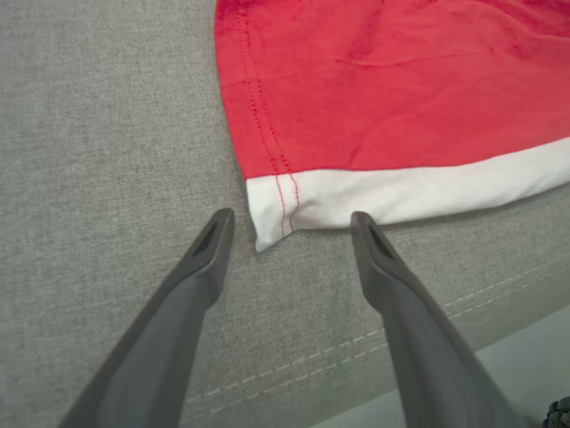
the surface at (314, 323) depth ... 0.107 m.
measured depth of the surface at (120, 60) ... 0.121 m.
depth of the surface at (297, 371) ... 0.103 m.
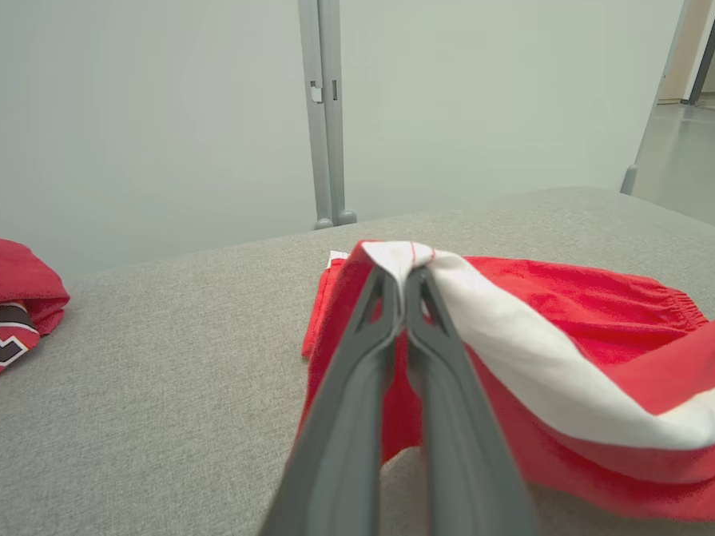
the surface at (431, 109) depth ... 0.755 m.
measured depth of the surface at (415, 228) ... 0.460 m.
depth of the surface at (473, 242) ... 0.424 m.
